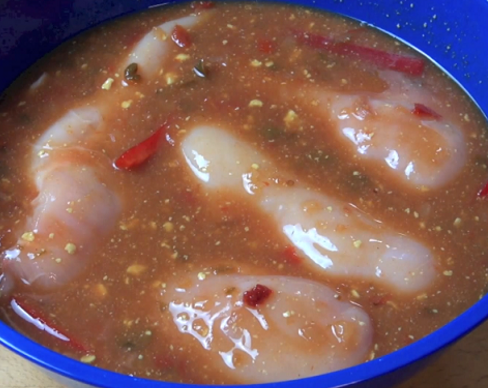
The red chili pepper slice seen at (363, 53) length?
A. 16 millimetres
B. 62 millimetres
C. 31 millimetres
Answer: B
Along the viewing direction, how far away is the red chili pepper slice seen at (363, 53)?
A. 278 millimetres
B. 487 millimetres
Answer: B
